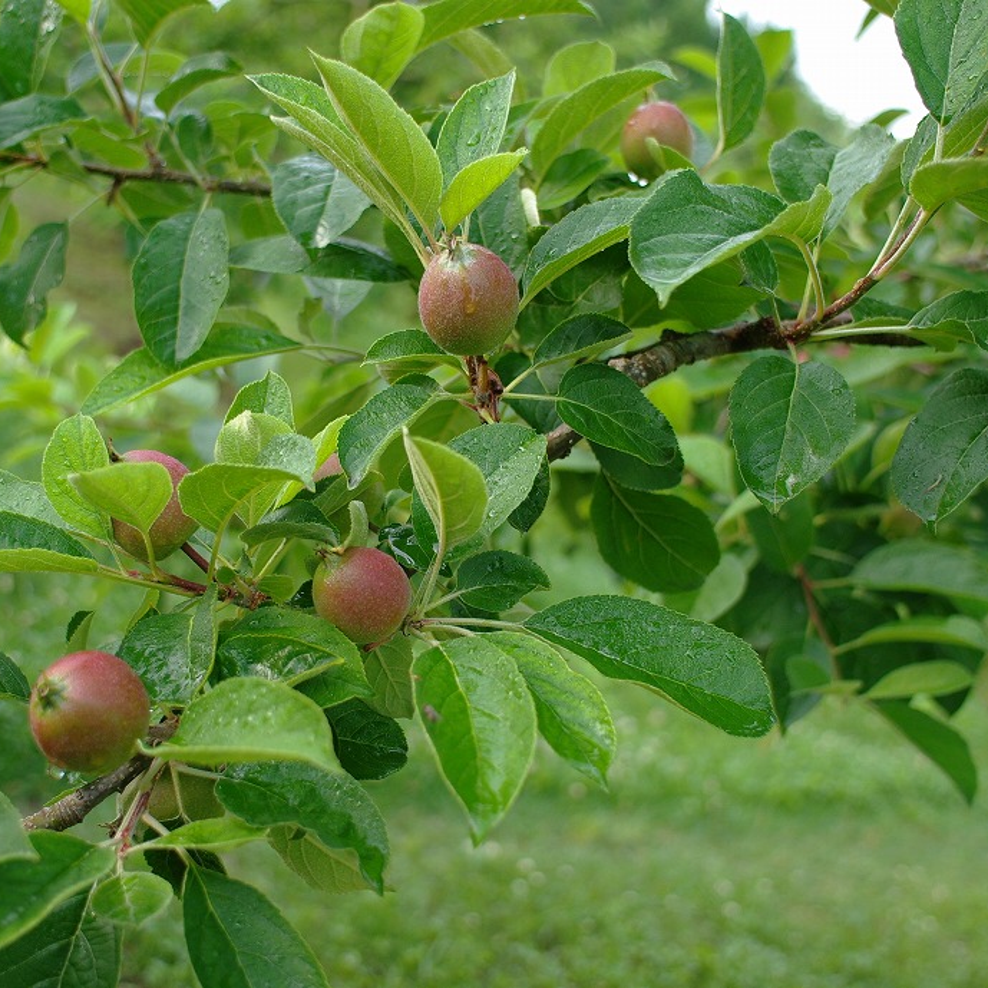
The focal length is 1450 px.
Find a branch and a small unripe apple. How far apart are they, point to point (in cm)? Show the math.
Branch: at (713, 349), depth: about 58.3 cm
Small unripe apple: at (89, 713), depth: about 42.1 cm
Gap across the image: about 24.1 cm
Depth gap = 58.3 - 42.1 = 16.2 cm
Total distance = sqrt(gap across the image^2 + depth gap^2) = sqrt(24.1^2 + 16.2^2) = 29.0 cm
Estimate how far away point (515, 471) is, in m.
0.47
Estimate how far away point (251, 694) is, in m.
0.41
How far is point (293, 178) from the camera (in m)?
0.59
